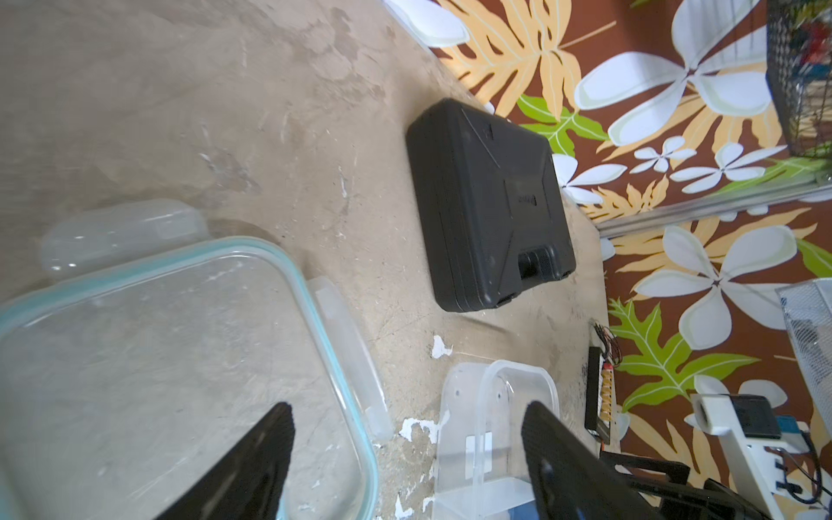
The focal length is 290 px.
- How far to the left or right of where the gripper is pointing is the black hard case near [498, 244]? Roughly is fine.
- right: 0.08 m
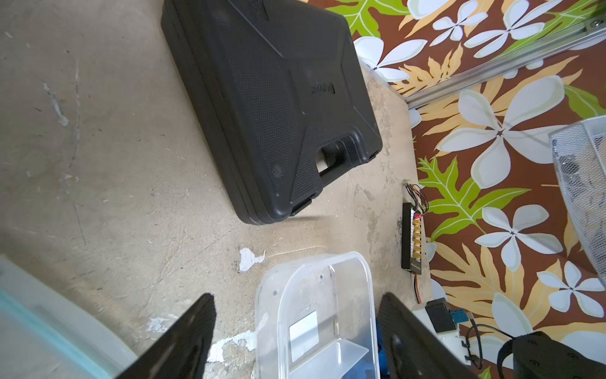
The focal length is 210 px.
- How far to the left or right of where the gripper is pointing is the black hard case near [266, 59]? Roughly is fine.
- left: 0.03 m
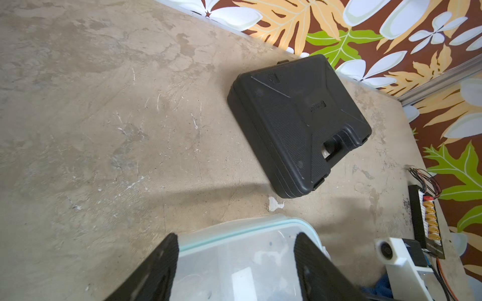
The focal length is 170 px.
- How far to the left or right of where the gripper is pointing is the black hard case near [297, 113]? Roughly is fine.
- right: 0.09 m
